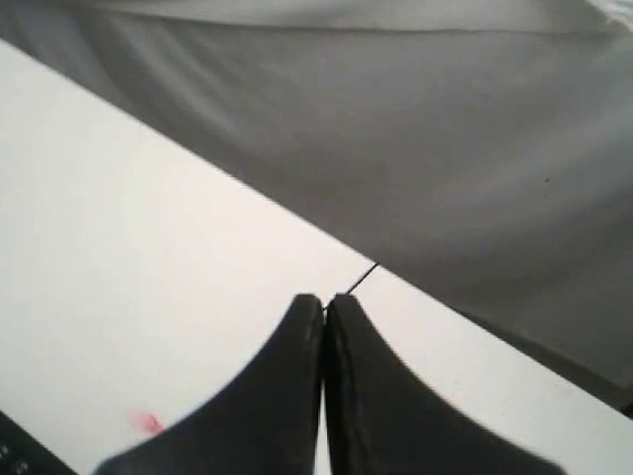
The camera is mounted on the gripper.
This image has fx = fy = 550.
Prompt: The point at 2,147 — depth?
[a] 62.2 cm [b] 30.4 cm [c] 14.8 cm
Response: a

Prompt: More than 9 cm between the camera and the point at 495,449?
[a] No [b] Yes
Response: a

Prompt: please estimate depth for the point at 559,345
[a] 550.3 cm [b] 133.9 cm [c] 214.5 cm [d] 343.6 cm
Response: b

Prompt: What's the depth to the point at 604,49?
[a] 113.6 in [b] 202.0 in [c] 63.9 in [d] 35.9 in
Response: d

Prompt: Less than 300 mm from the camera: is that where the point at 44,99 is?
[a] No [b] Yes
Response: a

